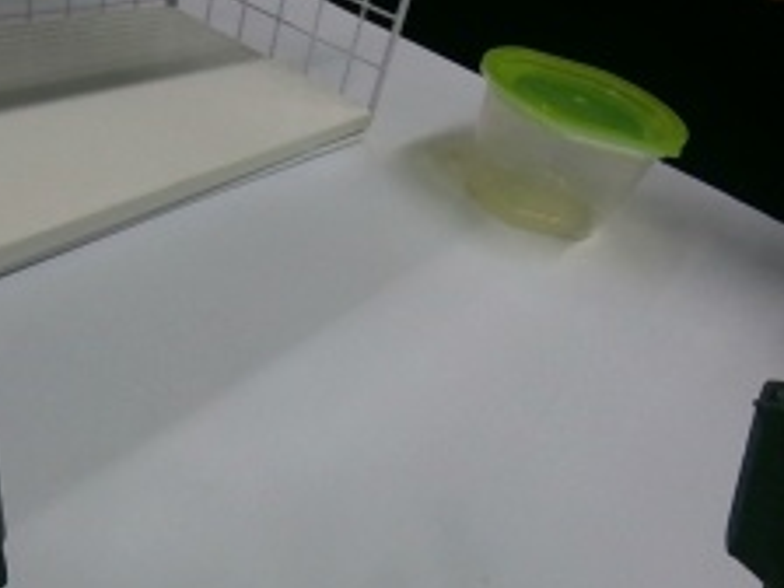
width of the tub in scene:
8 cm
